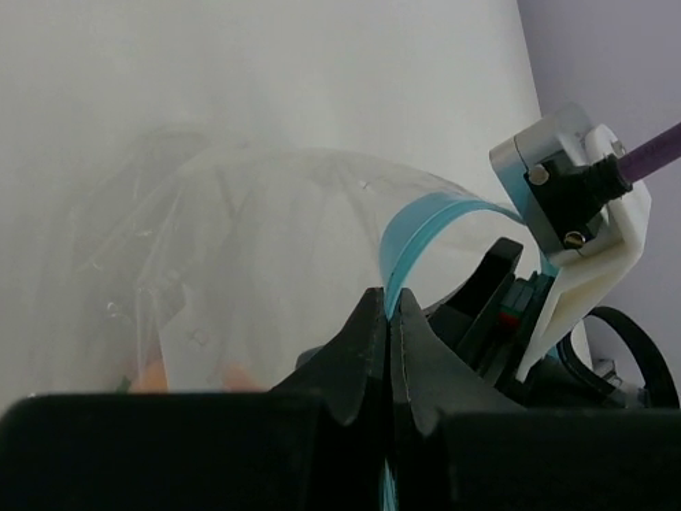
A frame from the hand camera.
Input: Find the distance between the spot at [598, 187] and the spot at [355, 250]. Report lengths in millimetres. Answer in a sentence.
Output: As the crow flies, the spot at [598, 187] to the spot at [355, 250] is 259 millimetres.
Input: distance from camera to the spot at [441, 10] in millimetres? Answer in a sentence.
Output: The distance between the lens and the spot at [441, 10] is 510 millimetres.
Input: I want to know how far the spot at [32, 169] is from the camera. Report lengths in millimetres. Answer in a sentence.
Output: From where the picture was taken, the spot at [32, 169] is about 267 millimetres away.
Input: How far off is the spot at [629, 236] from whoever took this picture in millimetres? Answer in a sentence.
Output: The camera depth at the spot at [629, 236] is 142 millimetres.
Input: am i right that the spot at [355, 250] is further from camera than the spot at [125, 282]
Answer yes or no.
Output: Yes.
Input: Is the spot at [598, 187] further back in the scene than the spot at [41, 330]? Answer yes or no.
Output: No.
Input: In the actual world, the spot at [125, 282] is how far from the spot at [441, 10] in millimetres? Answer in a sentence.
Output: Between the spot at [125, 282] and the spot at [441, 10], the distance is 399 millimetres.
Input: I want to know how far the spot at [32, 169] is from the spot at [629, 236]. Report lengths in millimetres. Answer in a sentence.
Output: The spot at [32, 169] and the spot at [629, 236] sit about 263 millimetres from each other.
